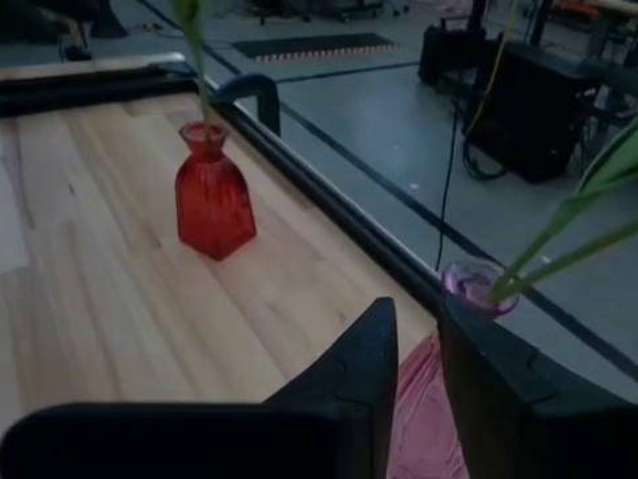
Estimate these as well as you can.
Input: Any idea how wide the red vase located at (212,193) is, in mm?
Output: Around 57 mm.
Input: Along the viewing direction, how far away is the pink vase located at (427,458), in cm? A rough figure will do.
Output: Around 27 cm.
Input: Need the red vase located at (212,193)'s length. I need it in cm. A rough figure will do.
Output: Around 11 cm.
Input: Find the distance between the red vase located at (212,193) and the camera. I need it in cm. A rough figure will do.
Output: Around 36 cm.
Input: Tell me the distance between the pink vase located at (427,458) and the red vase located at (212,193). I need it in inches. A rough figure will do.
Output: Around 10 in.
